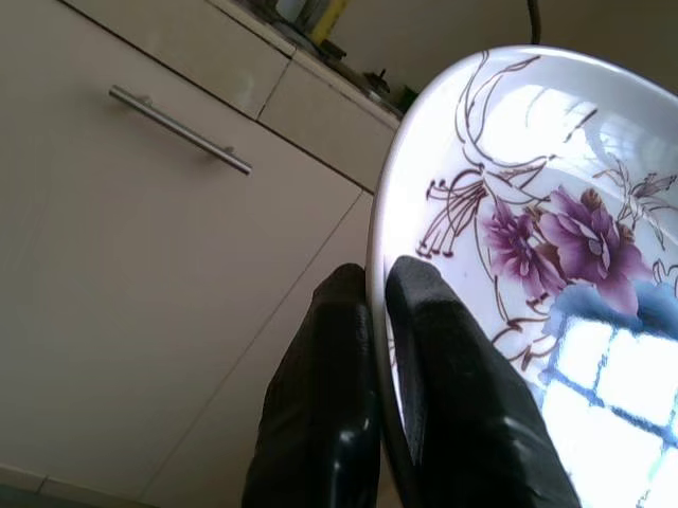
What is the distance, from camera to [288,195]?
473mm

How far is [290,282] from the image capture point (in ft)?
1.754

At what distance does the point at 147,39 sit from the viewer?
0.379 m

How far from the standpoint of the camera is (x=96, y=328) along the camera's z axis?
0.539 metres

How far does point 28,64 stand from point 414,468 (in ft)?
1.547

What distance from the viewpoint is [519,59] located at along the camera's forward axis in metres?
0.134

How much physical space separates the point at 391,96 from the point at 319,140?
604 mm

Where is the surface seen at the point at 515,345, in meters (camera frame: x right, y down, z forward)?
(0.050, 0.028, 0.122)

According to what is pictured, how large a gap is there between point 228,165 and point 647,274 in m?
0.385

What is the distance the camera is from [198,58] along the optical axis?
39.2 cm

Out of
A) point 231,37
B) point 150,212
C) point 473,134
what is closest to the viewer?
point 473,134

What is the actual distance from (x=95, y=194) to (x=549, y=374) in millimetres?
466

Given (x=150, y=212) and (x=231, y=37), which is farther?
(x=150, y=212)

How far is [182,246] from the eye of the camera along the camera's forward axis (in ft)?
1.615

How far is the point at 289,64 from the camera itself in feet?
1.320

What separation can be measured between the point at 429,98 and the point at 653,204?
10.3cm

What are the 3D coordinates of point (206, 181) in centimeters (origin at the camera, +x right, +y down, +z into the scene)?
(-14.2, -7.0, 45.5)

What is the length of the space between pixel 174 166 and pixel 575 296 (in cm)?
40.7

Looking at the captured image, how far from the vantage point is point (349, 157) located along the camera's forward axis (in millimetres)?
456

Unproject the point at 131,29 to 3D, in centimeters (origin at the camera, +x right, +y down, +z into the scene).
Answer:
(-18.2, -19.0, 37.3)

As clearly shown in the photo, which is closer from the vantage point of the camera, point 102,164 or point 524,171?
point 524,171

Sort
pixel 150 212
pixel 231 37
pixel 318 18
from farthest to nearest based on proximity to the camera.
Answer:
pixel 318 18 → pixel 150 212 → pixel 231 37

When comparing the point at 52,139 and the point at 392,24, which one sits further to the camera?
the point at 392,24
